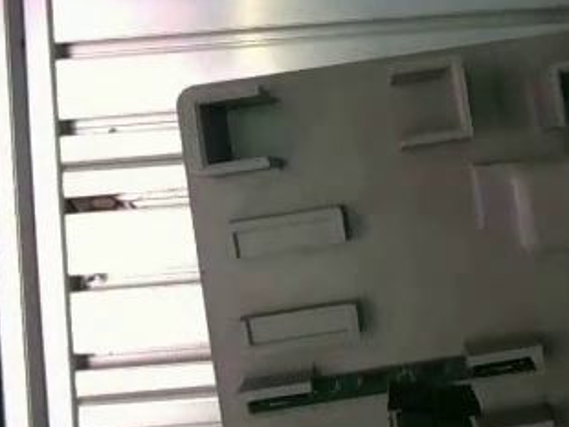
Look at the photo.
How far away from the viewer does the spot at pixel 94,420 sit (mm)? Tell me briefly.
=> The estimated depth of the spot at pixel 94,420 from the camera is 396 millimeters.
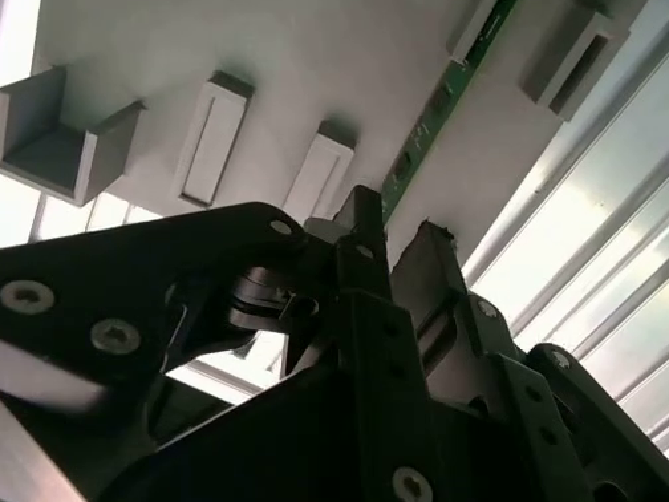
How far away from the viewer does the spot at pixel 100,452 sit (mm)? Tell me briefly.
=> The estimated depth of the spot at pixel 100,452 from the camera is 67 millimeters.
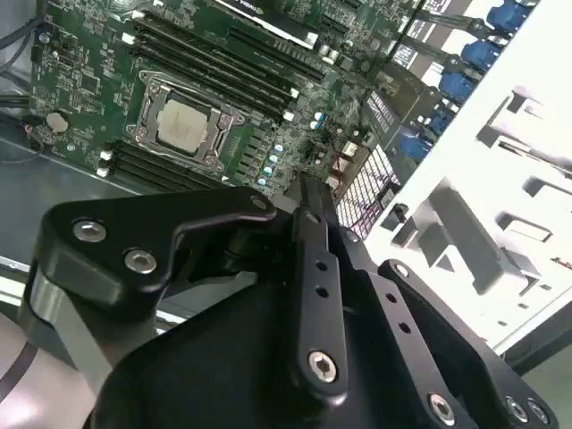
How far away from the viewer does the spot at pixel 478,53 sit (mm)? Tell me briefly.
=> The estimated depth of the spot at pixel 478,53 from the camera is 186 millimeters.
